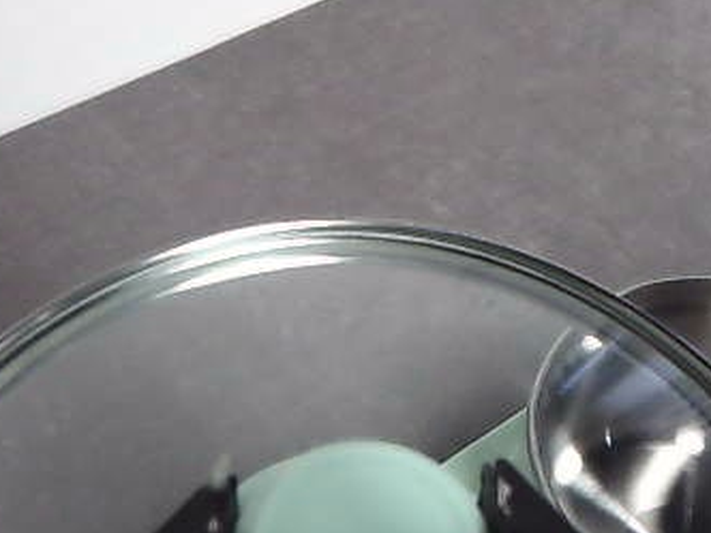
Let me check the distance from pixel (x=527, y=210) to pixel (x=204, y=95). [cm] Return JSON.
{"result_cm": 23.8}
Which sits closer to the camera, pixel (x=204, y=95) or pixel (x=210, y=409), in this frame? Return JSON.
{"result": "pixel (x=210, y=409)"}
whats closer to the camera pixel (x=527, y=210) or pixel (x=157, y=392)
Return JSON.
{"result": "pixel (x=157, y=392)"}
